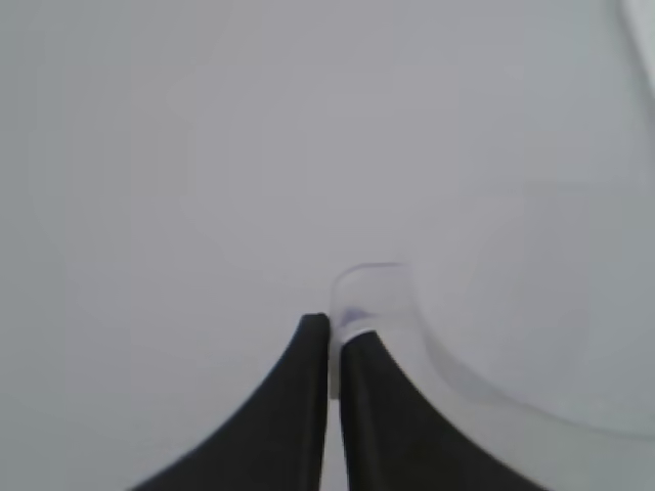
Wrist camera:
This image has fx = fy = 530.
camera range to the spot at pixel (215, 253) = 32.2 cm.
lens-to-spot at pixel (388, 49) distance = 33.9 cm.
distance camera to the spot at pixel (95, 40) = 35.3 cm.
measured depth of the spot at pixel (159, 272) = 32.4 cm.
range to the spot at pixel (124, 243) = 32.8 cm.
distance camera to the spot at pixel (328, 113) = 33.2 cm.
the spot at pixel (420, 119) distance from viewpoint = 32.9 cm.
